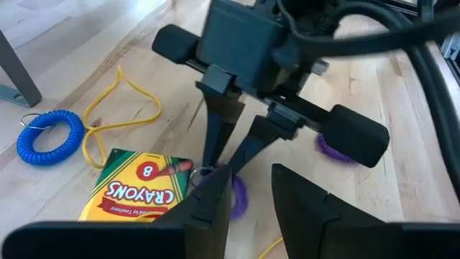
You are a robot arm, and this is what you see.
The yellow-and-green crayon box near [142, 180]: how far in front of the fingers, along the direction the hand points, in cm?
6cm
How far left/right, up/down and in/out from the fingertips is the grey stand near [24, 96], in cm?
left 20cm, up 1cm, forward 11cm
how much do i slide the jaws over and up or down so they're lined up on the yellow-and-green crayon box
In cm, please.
left 8cm, down 4cm
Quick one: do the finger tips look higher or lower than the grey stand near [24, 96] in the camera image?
lower
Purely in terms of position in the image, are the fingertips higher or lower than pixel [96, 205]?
higher
